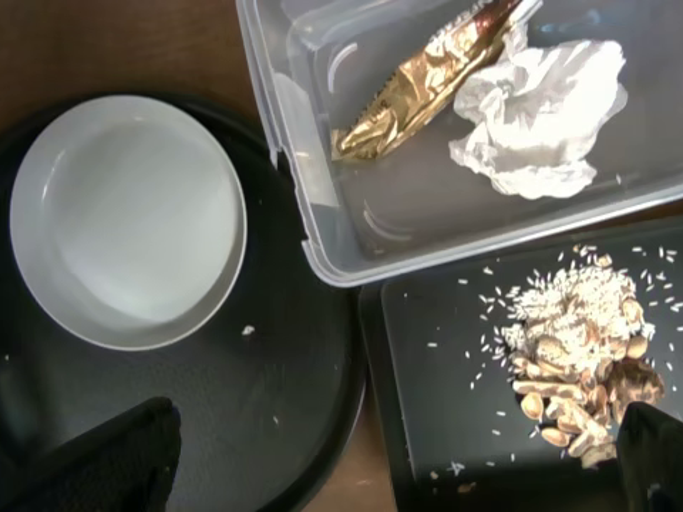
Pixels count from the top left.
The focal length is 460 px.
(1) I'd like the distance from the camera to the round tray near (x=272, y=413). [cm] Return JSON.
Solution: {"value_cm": 35.3}
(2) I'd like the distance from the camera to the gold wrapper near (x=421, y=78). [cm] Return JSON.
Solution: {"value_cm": 30.8}
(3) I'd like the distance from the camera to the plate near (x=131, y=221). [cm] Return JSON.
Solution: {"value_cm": 35.6}
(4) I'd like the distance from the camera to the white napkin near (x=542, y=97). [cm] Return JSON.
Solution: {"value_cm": 27.3}
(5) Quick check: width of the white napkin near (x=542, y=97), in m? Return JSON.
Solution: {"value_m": 0.093}
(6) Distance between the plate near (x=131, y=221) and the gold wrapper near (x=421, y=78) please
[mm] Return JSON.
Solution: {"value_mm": 245}
